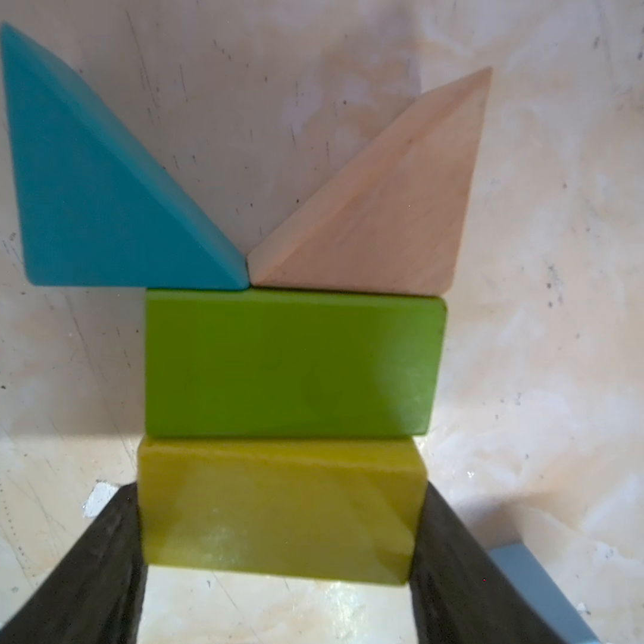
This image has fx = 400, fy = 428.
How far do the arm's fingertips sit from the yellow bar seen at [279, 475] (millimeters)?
23 millimeters
